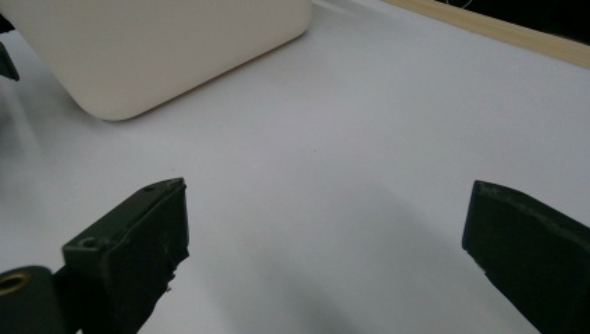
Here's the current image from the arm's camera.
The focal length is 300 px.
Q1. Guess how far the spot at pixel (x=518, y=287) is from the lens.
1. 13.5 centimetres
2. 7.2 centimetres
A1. 2

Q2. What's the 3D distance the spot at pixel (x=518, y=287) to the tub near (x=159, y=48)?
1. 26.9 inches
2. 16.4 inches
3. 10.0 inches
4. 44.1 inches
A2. 3

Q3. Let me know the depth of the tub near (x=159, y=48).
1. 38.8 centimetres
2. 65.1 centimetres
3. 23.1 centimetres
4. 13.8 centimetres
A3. 3

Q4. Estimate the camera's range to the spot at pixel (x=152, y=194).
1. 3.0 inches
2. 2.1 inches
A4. 1

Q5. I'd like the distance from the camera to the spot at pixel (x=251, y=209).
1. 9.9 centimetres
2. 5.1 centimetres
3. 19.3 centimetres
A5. 3

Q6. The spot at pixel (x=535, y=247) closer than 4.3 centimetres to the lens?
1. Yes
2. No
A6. 2

